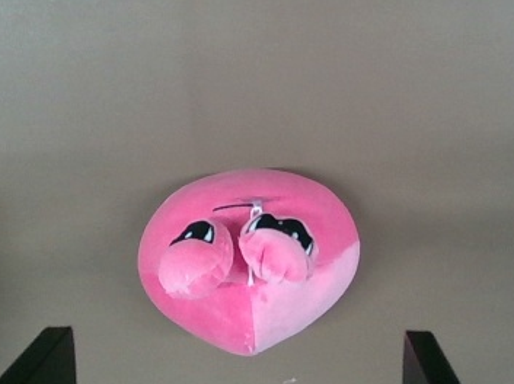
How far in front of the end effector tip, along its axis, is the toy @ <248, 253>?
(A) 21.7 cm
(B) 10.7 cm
A
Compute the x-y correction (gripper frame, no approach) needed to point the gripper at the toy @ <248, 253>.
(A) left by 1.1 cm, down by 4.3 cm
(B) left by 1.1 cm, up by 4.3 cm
A
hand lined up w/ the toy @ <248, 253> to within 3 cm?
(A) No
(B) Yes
A
